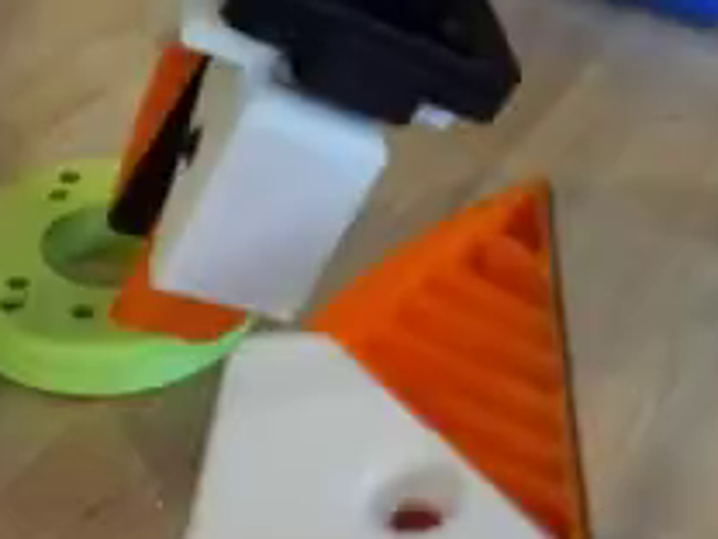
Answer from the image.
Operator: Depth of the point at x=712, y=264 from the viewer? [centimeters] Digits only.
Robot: 43.8
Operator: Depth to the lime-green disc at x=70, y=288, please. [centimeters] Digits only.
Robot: 37.6
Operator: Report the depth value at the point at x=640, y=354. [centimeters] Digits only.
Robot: 40.2
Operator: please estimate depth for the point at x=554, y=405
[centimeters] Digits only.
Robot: 12.7
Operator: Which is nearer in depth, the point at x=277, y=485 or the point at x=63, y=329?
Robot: point at x=277, y=485
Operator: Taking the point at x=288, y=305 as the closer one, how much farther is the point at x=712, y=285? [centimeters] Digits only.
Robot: 12.8
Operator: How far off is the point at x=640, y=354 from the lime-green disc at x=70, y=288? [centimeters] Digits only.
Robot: 17.4
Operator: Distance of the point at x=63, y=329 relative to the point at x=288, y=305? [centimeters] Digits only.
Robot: 8.9
